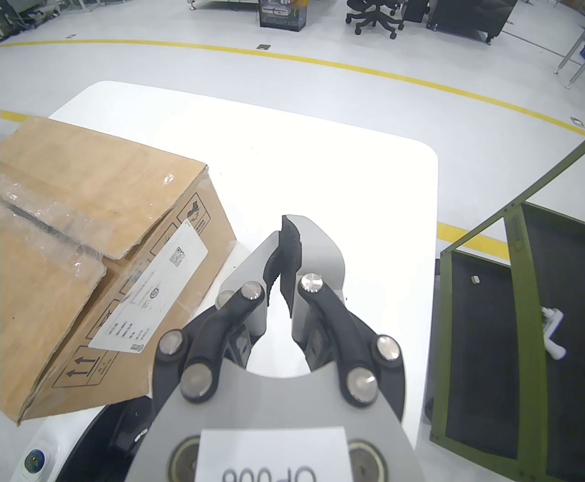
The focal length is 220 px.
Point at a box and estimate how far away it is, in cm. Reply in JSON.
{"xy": [94, 210], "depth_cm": 19.4}
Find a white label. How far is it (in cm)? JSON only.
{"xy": [130, 325], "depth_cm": 19.3}
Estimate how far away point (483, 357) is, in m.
0.662
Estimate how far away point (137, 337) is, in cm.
20.8
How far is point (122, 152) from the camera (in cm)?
23.0
